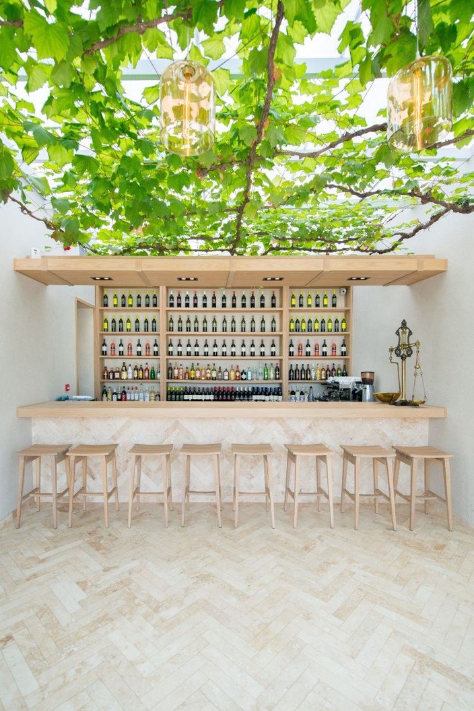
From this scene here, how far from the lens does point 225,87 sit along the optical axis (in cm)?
154

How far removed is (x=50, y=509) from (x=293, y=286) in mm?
3209

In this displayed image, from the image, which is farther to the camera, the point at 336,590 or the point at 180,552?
the point at 180,552

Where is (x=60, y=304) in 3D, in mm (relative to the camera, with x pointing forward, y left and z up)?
(4126, 1994, 572)

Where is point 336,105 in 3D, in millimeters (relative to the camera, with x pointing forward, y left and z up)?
(2021, -546, 1375)

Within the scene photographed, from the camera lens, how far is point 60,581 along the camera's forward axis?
210 cm

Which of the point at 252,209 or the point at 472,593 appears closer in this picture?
the point at 472,593

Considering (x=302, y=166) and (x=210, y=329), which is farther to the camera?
(x=210, y=329)

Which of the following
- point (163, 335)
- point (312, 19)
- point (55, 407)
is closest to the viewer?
point (312, 19)

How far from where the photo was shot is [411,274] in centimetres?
333

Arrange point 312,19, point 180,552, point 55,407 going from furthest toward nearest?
point 55,407 → point 180,552 → point 312,19

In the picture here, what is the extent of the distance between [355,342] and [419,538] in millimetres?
2684

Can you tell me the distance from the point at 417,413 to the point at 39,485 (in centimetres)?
334

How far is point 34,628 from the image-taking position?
173 cm

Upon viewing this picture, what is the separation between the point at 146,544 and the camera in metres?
2.51

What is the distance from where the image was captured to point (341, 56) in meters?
2.33

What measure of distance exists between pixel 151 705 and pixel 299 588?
37.7 inches

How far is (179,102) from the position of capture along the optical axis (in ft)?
3.11

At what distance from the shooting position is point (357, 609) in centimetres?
188

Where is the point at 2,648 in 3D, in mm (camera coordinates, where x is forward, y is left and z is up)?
(1608, 1036, -1293)

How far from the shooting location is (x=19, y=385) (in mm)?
3179

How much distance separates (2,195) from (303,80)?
172cm

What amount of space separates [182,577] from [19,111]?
8.65ft
